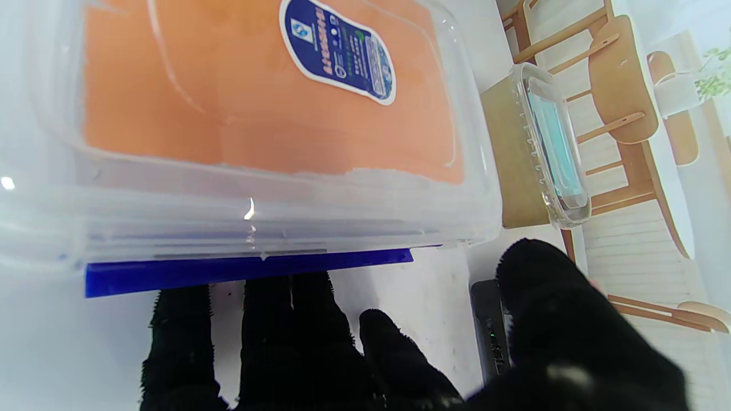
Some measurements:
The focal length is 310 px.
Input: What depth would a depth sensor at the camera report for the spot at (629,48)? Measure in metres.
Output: approx. 0.424 m
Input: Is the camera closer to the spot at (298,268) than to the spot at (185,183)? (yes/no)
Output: no
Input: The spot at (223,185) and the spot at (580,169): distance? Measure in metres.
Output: approx. 0.387 m
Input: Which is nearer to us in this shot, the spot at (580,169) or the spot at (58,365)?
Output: the spot at (58,365)
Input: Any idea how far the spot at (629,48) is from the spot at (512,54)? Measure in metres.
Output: approx. 0.178 m
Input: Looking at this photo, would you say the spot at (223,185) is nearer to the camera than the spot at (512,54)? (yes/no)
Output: yes
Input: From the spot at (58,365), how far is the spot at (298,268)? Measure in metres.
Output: approx. 0.090 m
